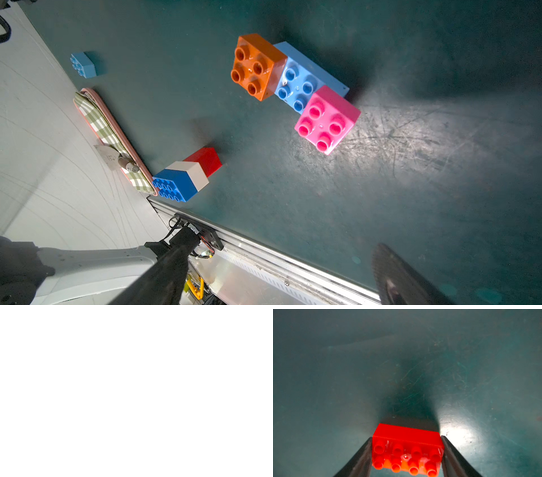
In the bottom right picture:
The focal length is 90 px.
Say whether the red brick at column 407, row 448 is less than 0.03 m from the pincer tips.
Yes
